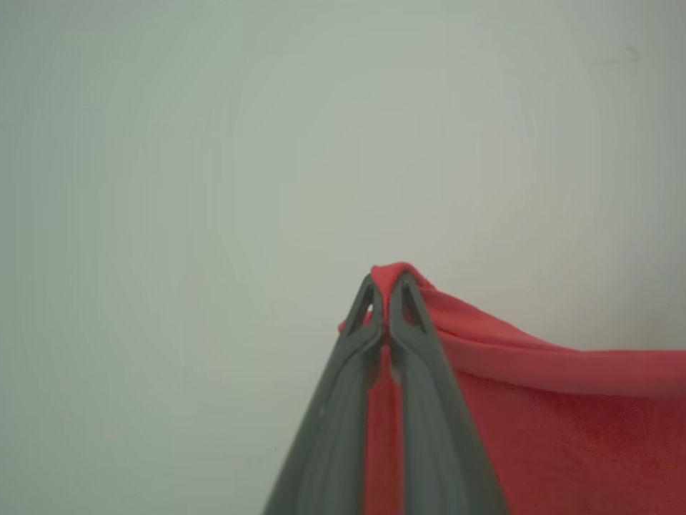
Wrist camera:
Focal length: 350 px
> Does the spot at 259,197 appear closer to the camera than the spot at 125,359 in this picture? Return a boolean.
False
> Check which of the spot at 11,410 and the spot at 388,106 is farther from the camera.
The spot at 388,106.
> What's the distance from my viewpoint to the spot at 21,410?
~248 millimeters.
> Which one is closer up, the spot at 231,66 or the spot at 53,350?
The spot at 53,350.
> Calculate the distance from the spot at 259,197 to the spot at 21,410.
~271 millimeters.
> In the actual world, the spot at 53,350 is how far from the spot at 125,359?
~46 millimeters.
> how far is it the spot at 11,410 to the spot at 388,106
~459 millimeters.
